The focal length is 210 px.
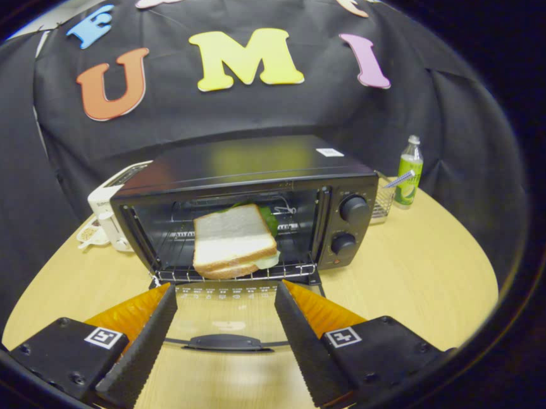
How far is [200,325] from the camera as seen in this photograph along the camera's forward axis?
0.228 metres

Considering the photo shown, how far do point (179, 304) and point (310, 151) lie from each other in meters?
0.333

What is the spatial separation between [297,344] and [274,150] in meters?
0.290

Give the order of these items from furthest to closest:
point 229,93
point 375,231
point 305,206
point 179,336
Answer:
1. point 229,93
2. point 375,231
3. point 305,206
4. point 179,336

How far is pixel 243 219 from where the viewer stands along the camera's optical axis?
290 mm

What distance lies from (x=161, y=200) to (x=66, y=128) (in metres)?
0.762

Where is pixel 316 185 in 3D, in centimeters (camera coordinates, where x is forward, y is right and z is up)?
(22.4, 4.9, 2.4)

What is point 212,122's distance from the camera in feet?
1.931

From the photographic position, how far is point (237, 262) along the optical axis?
23.2cm

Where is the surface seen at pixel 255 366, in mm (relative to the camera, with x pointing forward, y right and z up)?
(176, -5, -223)

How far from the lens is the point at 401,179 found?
1.204 feet

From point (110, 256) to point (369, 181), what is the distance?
51.2 centimetres

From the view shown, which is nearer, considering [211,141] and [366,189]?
[366,189]

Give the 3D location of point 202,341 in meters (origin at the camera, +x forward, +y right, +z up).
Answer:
(0.200, -0.079, -0.204)

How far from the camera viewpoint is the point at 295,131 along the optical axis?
2.110ft

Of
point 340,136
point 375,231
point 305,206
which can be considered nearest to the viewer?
point 305,206

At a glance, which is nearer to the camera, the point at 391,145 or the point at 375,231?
the point at 375,231

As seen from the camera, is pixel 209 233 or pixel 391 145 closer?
pixel 209 233

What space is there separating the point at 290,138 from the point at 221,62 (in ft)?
1.460

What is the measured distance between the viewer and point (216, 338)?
0.686ft

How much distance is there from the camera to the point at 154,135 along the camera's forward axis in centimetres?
56.0

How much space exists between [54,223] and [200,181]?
32.90 inches

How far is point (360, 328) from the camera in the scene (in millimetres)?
74
